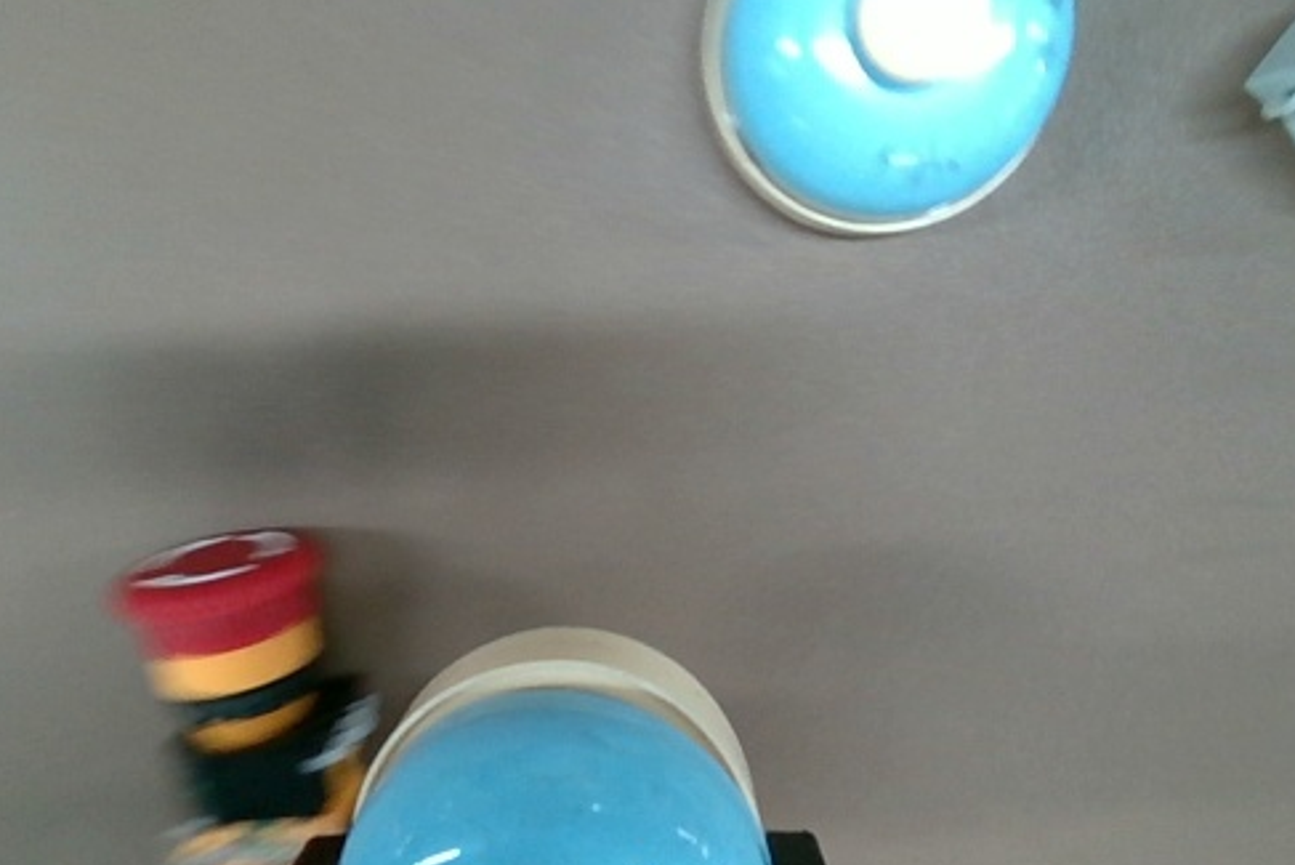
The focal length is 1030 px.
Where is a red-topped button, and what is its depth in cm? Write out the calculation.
Location: (224, 592)
Opposite edges: (123, 615), (320, 571)
Apparent span = √((320 - 123)² + (615 - 571)²) = 202 px
Real span ≈ 3.7 cm
Distance from the camera = focal length · real span / apparent span = 1030 · 3.7 / 202 = 18.9 cm
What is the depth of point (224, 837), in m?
0.205
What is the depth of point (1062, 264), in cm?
19.9
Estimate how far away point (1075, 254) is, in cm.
19.9
